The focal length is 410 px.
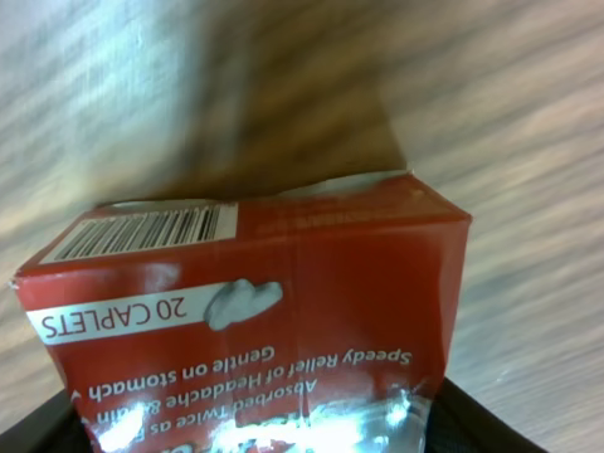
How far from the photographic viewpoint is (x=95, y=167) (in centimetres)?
8.1

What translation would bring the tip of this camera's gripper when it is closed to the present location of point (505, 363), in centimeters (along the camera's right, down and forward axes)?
(6.7, 0.4, 2.8)

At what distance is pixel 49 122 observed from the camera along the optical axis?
7.6cm

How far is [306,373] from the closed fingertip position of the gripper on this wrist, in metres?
0.030

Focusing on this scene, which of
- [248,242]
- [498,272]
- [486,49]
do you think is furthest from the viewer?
[498,272]

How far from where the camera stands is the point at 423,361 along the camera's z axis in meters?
0.072

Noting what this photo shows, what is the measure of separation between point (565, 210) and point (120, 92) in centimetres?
10.2

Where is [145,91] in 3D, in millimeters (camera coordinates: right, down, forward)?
(-30, -26, 76)

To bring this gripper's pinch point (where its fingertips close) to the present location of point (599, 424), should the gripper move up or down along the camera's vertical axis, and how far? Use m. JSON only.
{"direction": "down", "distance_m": 0.029}

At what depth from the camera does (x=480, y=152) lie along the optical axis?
9.1cm

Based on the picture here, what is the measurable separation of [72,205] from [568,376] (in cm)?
14.4

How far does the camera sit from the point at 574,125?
91 mm

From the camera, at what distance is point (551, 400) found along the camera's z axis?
0.432 ft

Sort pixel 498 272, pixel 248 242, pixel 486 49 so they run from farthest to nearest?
pixel 498 272, pixel 486 49, pixel 248 242

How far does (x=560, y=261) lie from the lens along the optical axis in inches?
4.22

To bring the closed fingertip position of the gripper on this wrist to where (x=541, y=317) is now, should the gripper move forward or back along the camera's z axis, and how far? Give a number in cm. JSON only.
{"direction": "forward", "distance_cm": 2.1}

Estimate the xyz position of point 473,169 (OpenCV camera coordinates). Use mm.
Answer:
(37, -12, 93)

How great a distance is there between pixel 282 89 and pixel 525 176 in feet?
0.188

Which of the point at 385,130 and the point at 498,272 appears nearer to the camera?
the point at 385,130

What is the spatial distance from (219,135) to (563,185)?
77mm

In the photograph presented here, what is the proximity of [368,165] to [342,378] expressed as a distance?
4.4 centimetres

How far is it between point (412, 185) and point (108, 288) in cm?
5.8

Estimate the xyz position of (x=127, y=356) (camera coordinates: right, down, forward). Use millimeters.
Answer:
(-27, 20, 61)

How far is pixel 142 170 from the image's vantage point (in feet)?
0.272

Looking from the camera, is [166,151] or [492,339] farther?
[492,339]

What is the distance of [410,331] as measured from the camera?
0.227 ft

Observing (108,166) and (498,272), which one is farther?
(498,272)
